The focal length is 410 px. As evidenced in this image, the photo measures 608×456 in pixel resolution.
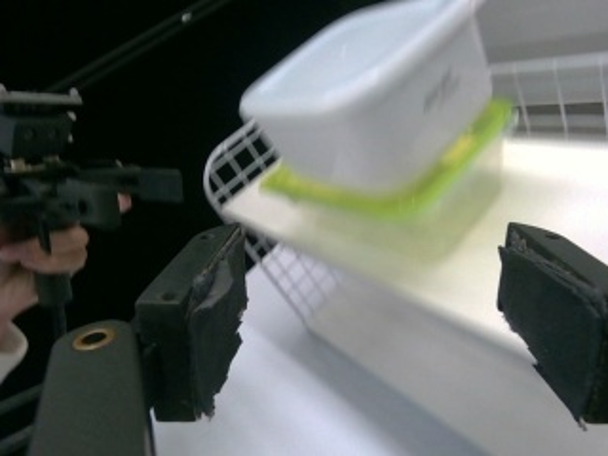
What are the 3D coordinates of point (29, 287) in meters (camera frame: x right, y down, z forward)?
(-0.232, 0.051, 0.368)

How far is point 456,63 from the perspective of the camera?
205mm

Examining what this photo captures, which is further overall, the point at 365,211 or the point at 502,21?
the point at 502,21

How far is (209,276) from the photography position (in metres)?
0.081

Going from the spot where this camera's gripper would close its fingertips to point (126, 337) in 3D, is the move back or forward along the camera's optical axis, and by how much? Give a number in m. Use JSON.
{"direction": "back", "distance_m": 0.042}

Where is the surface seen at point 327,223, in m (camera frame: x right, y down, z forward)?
(0.019, -0.004, 0.312)

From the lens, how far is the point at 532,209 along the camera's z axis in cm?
22.8

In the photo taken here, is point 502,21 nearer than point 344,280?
No

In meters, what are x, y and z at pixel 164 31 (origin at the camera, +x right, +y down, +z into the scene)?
(-0.376, -0.535, 1.150)

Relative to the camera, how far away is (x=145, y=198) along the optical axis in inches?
13.41

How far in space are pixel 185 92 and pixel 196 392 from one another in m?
1.261

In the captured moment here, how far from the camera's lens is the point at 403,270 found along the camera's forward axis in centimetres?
23.5

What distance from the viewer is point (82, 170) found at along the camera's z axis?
0.338m

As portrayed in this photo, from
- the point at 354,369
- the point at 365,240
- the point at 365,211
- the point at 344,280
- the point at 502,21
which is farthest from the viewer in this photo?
the point at 502,21

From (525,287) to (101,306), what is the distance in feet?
4.455

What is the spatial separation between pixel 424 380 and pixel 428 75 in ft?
0.962

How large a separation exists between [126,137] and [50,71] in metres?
0.224

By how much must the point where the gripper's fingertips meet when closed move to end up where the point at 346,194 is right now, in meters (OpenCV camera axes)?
(0.006, -0.025, 0.120)

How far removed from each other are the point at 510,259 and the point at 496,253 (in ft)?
0.450

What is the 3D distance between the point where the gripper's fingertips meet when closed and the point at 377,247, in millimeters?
154

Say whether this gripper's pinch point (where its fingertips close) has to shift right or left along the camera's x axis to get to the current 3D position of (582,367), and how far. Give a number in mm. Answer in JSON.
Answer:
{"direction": "right", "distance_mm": 31}

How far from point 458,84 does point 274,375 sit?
0.405 metres

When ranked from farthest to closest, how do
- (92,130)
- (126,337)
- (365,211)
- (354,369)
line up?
1. (92,130)
2. (354,369)
3. (365,211)
4. (126,337)

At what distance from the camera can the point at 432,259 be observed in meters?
0.230

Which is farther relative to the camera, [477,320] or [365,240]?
[365,240]

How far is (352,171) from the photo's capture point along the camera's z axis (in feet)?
0.702

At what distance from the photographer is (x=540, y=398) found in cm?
31.9
